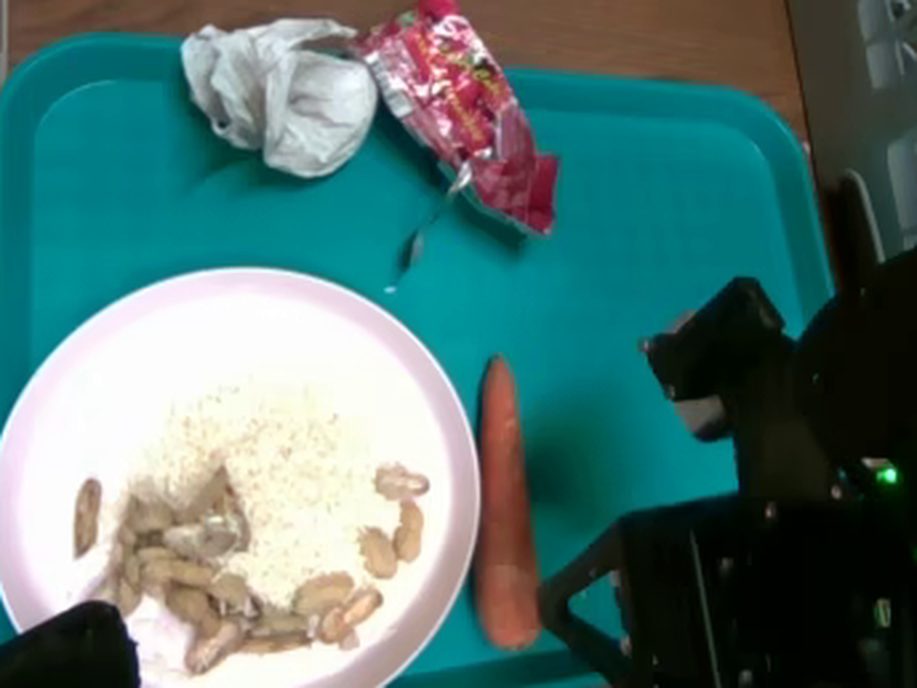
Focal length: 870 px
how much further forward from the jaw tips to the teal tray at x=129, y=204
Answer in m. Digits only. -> 0.293
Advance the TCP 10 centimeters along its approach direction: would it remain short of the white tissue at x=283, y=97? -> Yes.
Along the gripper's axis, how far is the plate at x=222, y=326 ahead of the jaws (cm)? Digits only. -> 26.1
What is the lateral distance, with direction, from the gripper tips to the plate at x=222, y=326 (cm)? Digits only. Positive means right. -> -13.8
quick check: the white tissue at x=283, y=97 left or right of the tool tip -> left
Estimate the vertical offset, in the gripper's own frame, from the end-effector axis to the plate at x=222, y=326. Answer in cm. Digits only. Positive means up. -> -8.3
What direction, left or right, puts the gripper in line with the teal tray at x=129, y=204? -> left
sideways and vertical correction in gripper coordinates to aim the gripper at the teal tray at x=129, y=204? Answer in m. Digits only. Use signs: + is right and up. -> [-0.183, -0.039]
